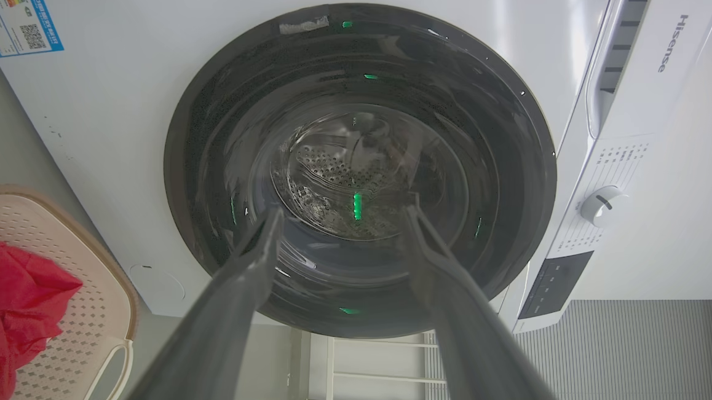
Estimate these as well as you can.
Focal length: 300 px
Tell me: pixel [390, 319] or pixel [238, 13], which is nearer the camera? Tell me briefly.
Answer: It looks like pixel [238, 13] is nearer.
Tell me the distance from the camera to pixel [425, 111]. Tell me briefly.
Answer: Approximately 33.5 centimetres.
Hey, which is nearer the camera, pixel [67, 66] or pixel [382, 53]? Tell me briefly.
Answer: Pixel [382, 53], it seems.
From pixel [100, 78], how far is pixel [238, 13]? Tell me briefly.
Answer: approx 21.0 centimetres
how far apart pixel [425, 111] and pixel [382, 53]
Tell me briefly.
Answer: Approximately 8.0 centimetres.
How far is it from pixel [67, 66] over to pixel [106, 24]? Tell me briefly.
Answer: approx 8.9 centimetres
What's the camera's distance to pixel [106, 24]? Tell me briefly.
Answer: I'd estimate 32.5 centimetres.
